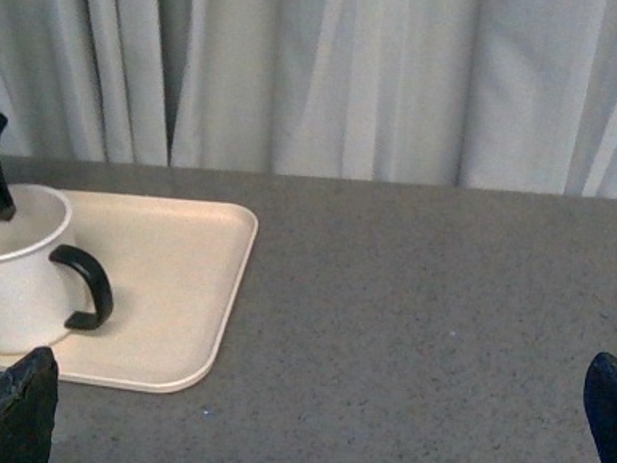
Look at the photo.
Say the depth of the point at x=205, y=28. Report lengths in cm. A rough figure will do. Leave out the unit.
59
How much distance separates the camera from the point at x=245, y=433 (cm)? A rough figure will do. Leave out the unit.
39
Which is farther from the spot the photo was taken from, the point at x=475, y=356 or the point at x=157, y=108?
point at x=157, y=108
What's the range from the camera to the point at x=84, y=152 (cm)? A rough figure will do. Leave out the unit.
69
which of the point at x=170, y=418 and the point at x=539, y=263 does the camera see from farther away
point at x=539, y=263
